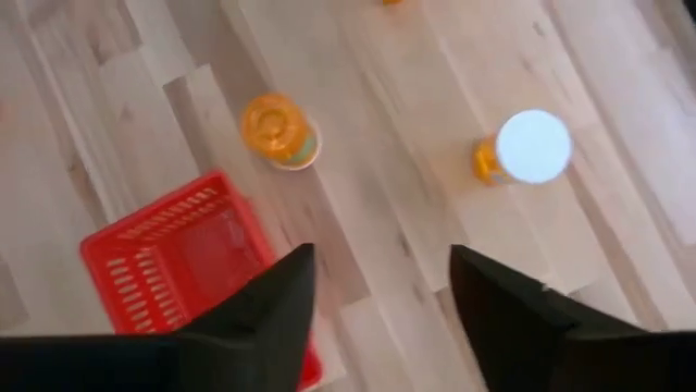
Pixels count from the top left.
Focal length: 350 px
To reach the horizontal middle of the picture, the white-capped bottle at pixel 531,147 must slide left.
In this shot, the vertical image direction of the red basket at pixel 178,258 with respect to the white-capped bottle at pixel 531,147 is down.
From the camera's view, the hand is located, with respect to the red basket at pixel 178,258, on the right.
